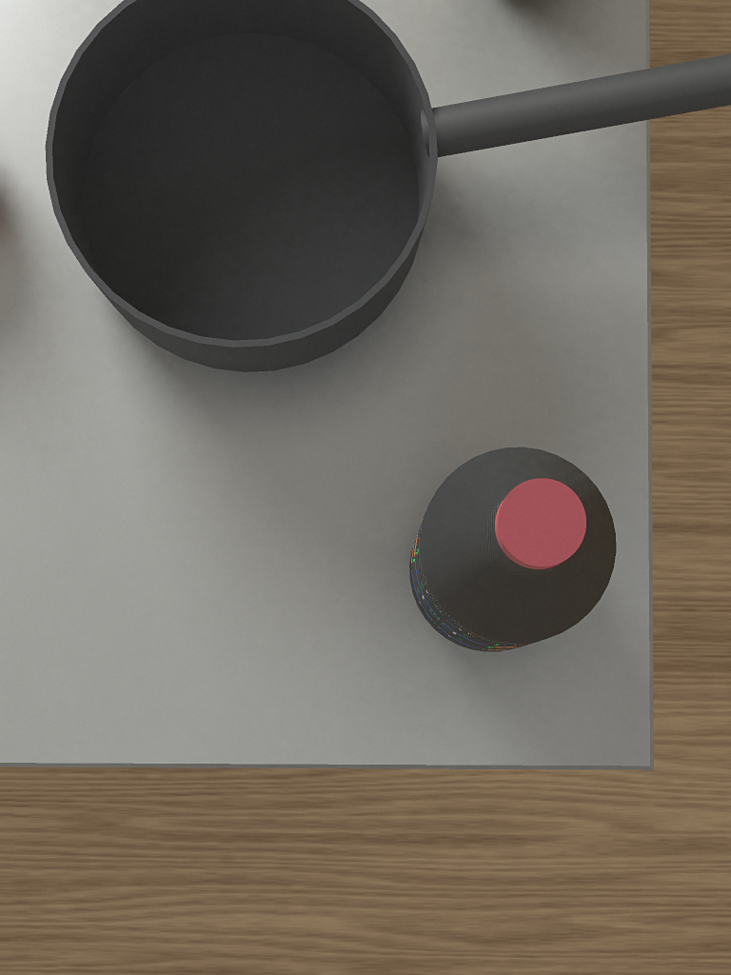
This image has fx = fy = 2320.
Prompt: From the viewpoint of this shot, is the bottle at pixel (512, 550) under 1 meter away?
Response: yes

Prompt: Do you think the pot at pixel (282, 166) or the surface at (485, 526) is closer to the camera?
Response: the surface at (485, 526)

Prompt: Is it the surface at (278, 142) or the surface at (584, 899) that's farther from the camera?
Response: the surface at (584, 899)

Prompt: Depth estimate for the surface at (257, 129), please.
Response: 1.100 meters

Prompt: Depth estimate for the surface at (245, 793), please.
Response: 1.677 meters

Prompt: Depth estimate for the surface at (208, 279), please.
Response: 1.093 meters

